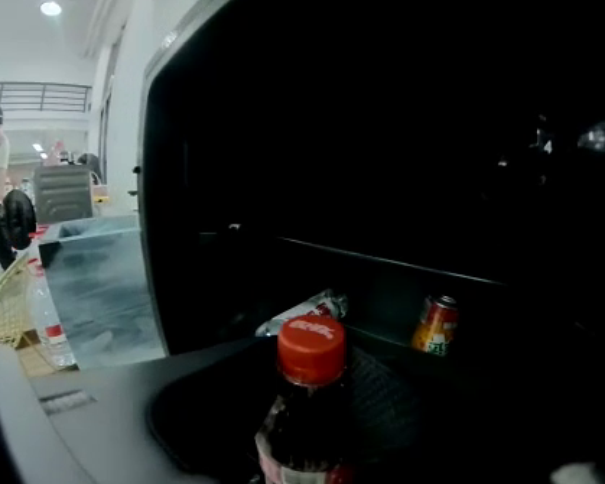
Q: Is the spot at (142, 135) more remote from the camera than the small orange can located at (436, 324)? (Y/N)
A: N.
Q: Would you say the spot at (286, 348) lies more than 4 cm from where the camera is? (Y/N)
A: Y.
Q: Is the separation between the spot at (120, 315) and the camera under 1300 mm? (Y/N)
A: Y.
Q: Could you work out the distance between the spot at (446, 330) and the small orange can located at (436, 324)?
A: About 1.8 cm.
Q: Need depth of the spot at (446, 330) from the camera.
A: I'd estimate 26.7 cm.
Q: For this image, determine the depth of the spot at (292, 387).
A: Roughly 9.2 cm.
